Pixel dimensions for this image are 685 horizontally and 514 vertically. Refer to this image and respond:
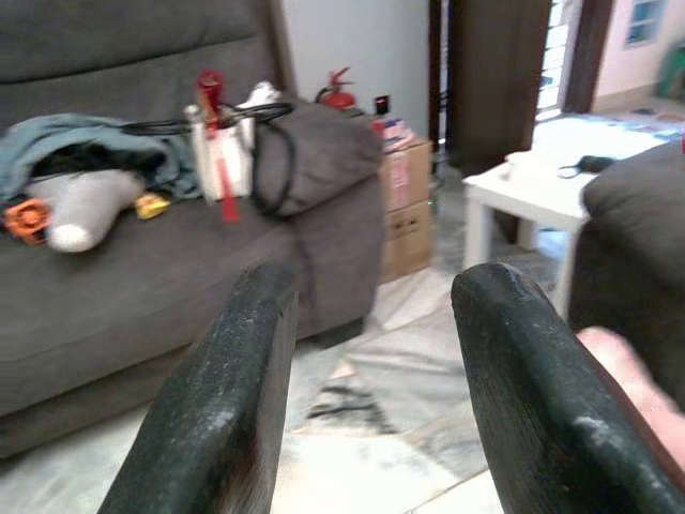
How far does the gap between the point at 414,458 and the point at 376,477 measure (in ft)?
0.282

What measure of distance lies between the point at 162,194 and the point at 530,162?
34.41 inches

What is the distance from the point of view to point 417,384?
1.015 meters

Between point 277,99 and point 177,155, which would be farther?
point 277,99

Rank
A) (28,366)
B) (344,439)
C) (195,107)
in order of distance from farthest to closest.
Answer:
(195,107)
(344,439)
(28,366)

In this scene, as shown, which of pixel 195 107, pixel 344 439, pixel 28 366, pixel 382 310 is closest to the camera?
pixel 28 366

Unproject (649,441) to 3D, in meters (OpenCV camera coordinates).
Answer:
(0.041, 0.025, 0.058)

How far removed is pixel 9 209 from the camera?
83.5cm

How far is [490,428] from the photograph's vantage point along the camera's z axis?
8.1 cm

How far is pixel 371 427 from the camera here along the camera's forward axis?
3.068ft

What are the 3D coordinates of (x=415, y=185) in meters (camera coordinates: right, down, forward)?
(0.199, -0.196, 1.239)

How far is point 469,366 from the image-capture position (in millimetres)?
96

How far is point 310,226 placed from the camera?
0.921 metres

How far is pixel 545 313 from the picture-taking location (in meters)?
0.073

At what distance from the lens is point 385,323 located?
119.5cm

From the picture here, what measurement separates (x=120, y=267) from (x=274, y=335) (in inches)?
33.91

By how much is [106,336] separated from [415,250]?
2.826ft

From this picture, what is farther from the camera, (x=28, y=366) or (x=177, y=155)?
(x=177, y=155)

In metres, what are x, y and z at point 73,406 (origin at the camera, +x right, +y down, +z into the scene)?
(-0.553, 0.308, 0.877)

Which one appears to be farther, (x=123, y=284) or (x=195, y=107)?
(x=195, y=107)

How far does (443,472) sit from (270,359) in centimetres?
89.7

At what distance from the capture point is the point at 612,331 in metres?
0.688

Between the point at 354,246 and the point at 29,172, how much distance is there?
67.9 centimetres
